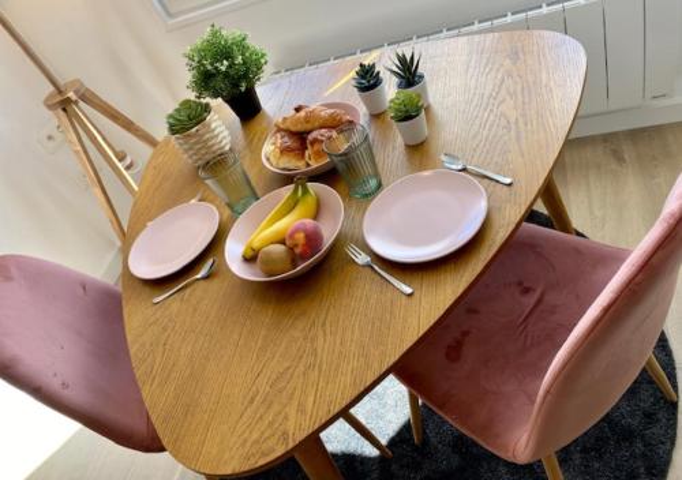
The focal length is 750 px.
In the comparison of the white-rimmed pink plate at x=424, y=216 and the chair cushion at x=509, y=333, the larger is the chair cushion.
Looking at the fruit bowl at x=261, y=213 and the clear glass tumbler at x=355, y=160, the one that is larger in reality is the fruit bowl.
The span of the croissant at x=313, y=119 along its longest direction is 0.13 meters.
